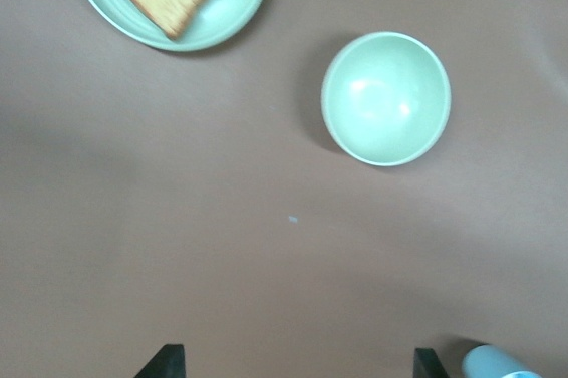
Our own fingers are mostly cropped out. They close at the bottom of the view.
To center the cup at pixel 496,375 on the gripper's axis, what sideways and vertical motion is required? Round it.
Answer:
You'd move 22cm to the right and 15cm down.
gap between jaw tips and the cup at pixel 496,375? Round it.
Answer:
40cm from the fingertips.
